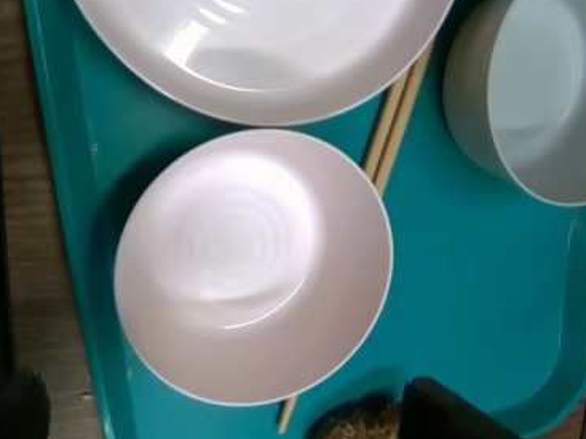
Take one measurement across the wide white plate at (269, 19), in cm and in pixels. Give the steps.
Actual span ≈ 15.5 cm
Edge pixels: (91, 25), (439, 25)
Apparent span = 439 − 91 = 348 px
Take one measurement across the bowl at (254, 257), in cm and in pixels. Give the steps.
Actual span ≈ 11.9 cm
Edge pixels: (173, 387), (333, 148)
Apparent span = √((333 − 173)² + (387 − 148)²) = 288 px
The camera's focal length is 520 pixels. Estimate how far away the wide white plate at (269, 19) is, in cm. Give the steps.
Depth = focal length × actual span ÷ apparent span = 520 × 15.5 ÷ 348 = 23.2 cm
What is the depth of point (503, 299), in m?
0.312
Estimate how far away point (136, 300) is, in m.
0.222
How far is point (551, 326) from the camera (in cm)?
32.7
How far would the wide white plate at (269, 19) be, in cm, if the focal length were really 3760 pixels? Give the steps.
Depth = focal length × actual span ÷ apparent span = 3760 × 15.5 ÷ 348 = 167.5 cm
